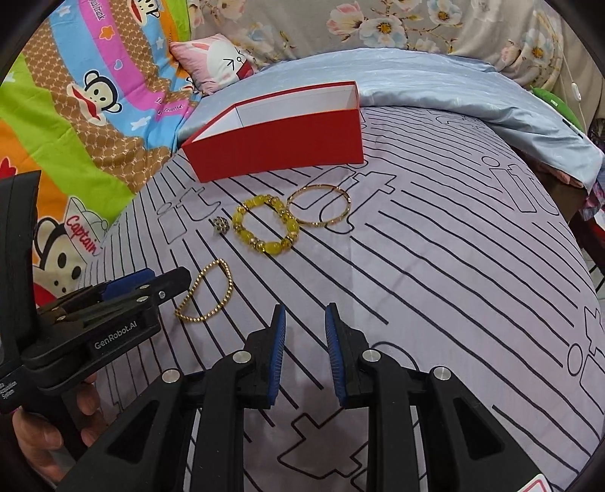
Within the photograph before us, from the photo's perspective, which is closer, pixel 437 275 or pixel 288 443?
pixel 288 443

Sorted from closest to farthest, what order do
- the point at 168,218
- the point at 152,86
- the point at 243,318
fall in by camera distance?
the point at 243,318 → the point at 168,218 → the point at 152,86

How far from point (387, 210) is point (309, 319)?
0.115 m

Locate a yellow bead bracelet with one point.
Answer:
(264,226)

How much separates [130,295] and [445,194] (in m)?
0.258

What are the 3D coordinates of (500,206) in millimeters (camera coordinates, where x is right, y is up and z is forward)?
(188, 46, 162)

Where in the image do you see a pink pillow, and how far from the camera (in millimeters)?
(215, 63), 703 millimeters

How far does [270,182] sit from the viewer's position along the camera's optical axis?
10.23 inches

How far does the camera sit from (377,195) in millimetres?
208

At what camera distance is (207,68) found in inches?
27.44

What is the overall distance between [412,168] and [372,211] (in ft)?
0.274

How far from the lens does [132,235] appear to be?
0.273 m

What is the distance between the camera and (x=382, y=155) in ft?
0.814

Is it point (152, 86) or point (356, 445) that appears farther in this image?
point (152, 86)

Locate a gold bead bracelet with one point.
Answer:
(206, 291)

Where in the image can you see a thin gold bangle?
[320, 206]

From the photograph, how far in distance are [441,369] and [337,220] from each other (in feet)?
0.502

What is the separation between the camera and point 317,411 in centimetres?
11.1

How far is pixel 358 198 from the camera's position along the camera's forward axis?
21.1cm

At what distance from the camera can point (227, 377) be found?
2.54 inches

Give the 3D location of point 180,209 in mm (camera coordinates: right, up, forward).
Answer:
(-162, 60, 275)

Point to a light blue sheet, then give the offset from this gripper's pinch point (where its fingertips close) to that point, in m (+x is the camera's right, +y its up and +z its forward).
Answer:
[453, 87], offset (0.343, 0.419, 0.220)

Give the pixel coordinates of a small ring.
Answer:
(220, 224)
